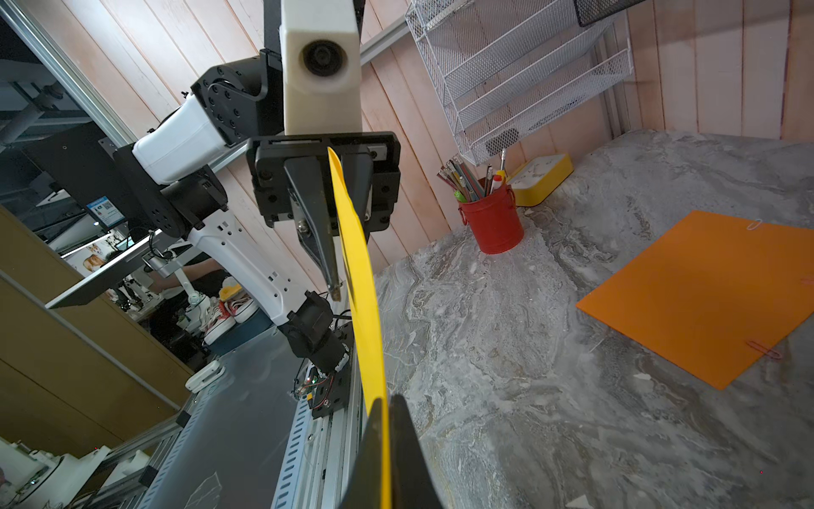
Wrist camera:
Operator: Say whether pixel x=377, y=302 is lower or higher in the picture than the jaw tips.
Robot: Higher
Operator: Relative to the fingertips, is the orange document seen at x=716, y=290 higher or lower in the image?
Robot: Higher
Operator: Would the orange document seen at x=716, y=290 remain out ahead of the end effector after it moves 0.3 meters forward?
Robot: No
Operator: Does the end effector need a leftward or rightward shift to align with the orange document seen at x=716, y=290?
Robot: Right
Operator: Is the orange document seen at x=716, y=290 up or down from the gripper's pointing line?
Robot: Down
